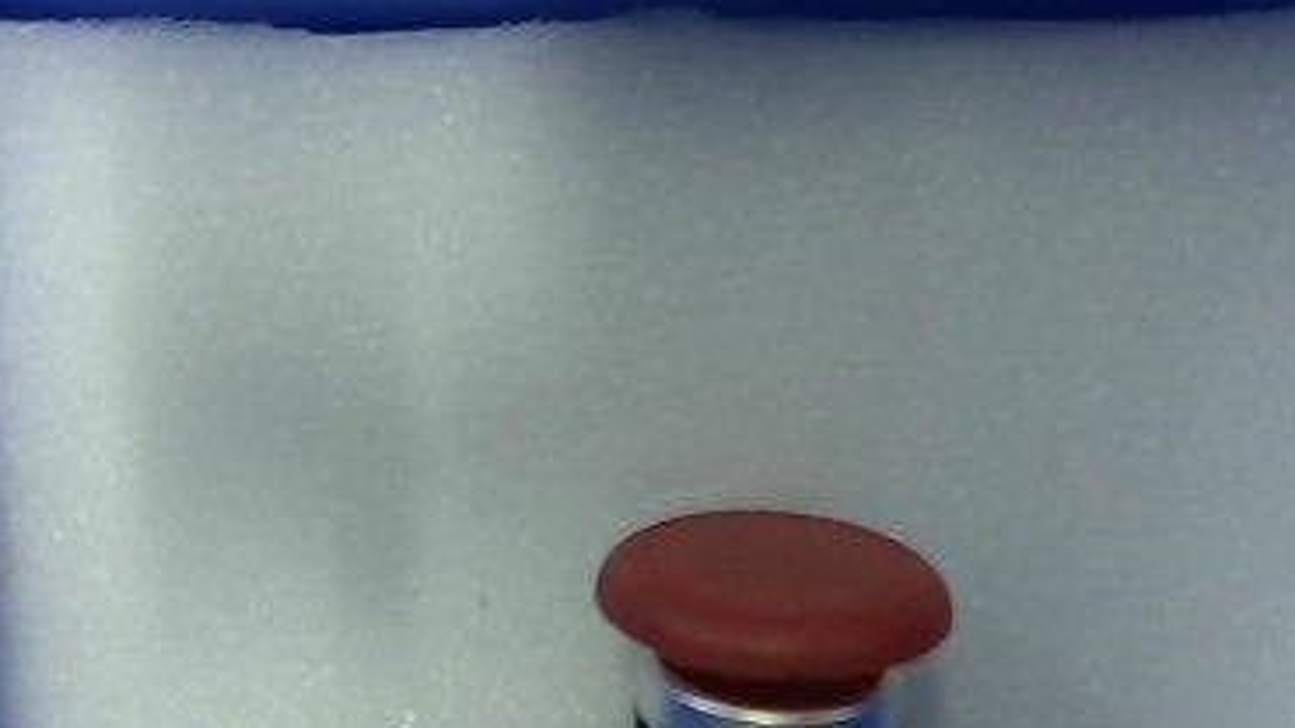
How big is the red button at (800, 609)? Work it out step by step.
Physical span ≈ 3.7 cm
Edges: (603, 609), (950, 609)
Span in pixels = 950 - 603 = 347 px
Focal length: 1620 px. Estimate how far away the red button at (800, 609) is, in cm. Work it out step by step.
Distance from the camera = focal length · physical span / span in pixels = 1620 · 3.7 / 347 = 17.3 cm
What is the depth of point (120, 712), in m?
0.198
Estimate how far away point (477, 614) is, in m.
0.198
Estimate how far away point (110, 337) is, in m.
0.193
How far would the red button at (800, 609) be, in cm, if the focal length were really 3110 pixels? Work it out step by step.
Distance from the camera = focal length · physical span / span in pixels = 3110 · 3.7 / 347 = 33.2 cm
